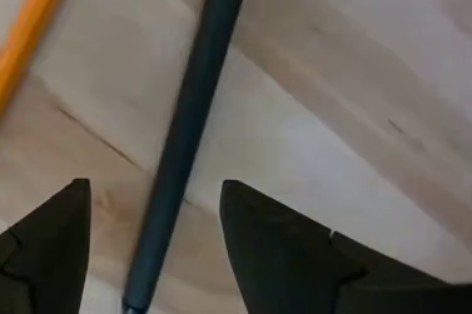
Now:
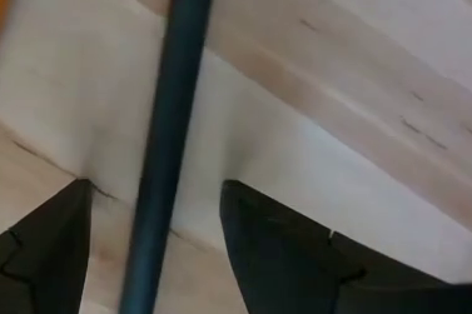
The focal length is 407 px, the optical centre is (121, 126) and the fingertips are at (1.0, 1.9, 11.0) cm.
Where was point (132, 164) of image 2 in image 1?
[156, 139]
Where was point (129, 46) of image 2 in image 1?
[165, 35]
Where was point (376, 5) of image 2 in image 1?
[377, 20]
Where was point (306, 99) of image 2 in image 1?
[308, 94]
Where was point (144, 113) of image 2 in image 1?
[171, 96]
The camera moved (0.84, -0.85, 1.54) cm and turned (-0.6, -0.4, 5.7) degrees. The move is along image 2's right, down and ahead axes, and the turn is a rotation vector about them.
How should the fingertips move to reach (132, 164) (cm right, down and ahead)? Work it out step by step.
Match in image 1: (156, 139)
Lens distortion: small
Corrected for the turn = (156, 139) rotated by (0.6, 0.4, -5.7) degrees = (160, 131)
Disparity in y = 131 - 164 = -33 px
Pixels from centre = 131 - 126 = 5 px
Depth = (focal length · move down - pixels from centre · move ahead) / disparity = (407 · (-0.85) - 5 · 1.54) / (-33) = (-345.95 - 7.7) / (-33) = -353.65 / (-33) = 10.7 cm
Right of the camera = (x - centre x) · depth / focal length = (132 - 121) · 10.7 / 407 = 0.3 cm
Down from the camera = (y - centre y) · depth / focal length = (164 - 126) · 10.7 / 407 = 1.0 cm
From the fingertips = (right, down, depth) - fingertips = (0.3, 1.0, 10.7) - (1.0, 1.9, 11.0) = (-0.7, -0.9, -0.3) cm
Would closing now pinch that exact spot? yes
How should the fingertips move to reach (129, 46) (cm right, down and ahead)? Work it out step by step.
Match in image 1: (165, 35)
Lens distortion: small
Corrected for the turn = (165, 35) rotated by (0.6, 0.4, -5.7) degrees = (158, 26)
Disparity in x = 158 - 129 = 29 px
Pixels from centre = 158 - 121 = 37 px
Depth = (focal length · move right - pixels from centre · move ahead) / disparity = (407 · 0.84 - 37 · 1.54) / 29 = (341.88 - 56.98) / 29 = 284.9 / 29 = 9.8 cm
Right of the camera = (x - centre x) · depth / focal length = (129 - 121) · 9.8 / 407 = 0.2 cm
Down from the camera = (y - centre y) · depth / focal length = (46 - 126) · 9.8 / 407 = -1.9 cm
From the fingertips = (right, down, depth) - fingertips = (0.2, -1.9, 9.8) - (1.0, 1.9, 11.0) = (-0.8, -3.8, -1.2) cm
Would closing now pinch that exact spot? no
